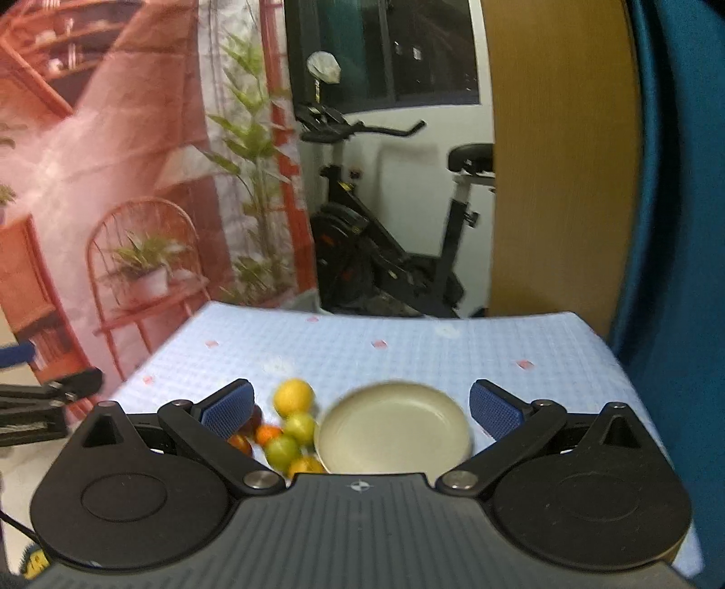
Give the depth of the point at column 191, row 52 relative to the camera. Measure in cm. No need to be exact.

roughly 82 cm

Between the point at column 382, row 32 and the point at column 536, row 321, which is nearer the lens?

the point at column 536, row 321

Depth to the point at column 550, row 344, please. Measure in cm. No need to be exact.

roughly 56 cm

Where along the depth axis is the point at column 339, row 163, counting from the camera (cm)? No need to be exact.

roughly 135 cm

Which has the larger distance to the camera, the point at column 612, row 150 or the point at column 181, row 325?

the point at column 181, row 325

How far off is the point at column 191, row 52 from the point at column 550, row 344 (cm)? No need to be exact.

roughly 133 cm

